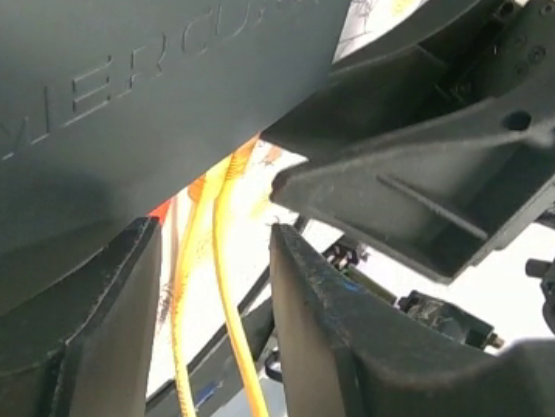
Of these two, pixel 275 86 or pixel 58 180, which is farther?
pixel 275 86

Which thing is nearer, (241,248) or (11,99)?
(11,99)

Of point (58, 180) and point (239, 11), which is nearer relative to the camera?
point (58, 180)

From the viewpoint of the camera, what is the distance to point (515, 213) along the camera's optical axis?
0.696ft

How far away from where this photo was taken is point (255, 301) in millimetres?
402

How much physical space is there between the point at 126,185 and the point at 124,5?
0.048 metres

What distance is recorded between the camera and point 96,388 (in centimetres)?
7.0

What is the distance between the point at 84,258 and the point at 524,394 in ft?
0.405

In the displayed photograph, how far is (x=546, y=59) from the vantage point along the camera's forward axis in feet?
0.727

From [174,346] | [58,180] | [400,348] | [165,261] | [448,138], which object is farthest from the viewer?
[174,346]

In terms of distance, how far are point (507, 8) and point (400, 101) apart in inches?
2.13

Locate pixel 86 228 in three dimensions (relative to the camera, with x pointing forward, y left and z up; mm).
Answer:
(134, 43, -5)

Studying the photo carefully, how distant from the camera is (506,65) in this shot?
0.768ft

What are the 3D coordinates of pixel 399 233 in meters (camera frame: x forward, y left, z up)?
(0.225, -0.043, -0.009)

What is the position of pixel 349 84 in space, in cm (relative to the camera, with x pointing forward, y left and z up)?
(22.8, -2.7, 4.6)

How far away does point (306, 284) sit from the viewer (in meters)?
0.100

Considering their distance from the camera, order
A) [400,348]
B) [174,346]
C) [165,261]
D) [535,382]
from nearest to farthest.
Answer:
1. [535,382]
2. [400,348]
3. [165,261]
4. [174,346]

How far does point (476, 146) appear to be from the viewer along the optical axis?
0.652 feet

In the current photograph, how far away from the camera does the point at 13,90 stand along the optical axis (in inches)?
3.61

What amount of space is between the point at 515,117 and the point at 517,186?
0.025 m

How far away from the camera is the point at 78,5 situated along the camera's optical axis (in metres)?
0.093

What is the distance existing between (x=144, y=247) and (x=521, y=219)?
0.147 m

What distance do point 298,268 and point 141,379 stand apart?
0.034 meters
